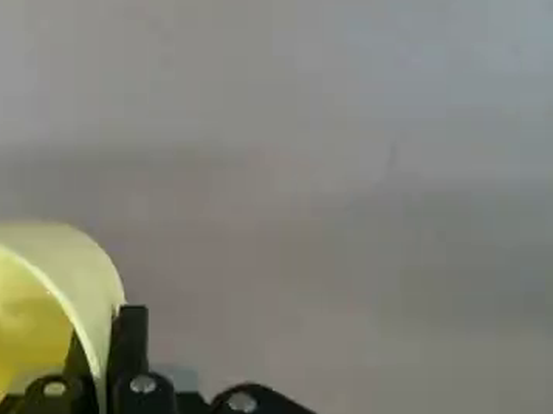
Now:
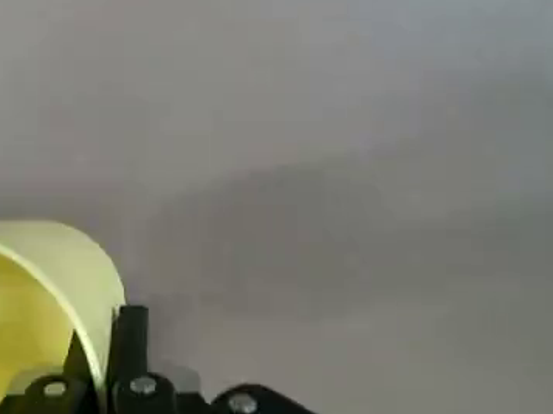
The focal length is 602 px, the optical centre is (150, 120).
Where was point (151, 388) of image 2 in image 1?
on the gripper
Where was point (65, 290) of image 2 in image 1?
moved
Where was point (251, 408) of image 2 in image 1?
on the gripper
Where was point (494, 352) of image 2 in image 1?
out of view
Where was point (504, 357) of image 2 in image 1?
out of view
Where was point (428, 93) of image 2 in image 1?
[162, 308]
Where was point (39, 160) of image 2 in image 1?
out of view
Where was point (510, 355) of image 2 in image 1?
out of view
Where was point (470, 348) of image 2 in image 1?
out of view
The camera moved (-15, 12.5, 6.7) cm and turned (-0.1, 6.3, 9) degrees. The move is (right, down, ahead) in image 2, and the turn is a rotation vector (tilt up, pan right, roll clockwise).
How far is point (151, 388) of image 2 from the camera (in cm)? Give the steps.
Same point in image 1: it moves with the camera, so can't triangulate
Depth by eye ≈ 10.7 cm
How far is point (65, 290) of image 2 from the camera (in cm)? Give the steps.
Same point in image 1: it moved, so can't triangulate
Depth by eye ≈ 13.0 cm
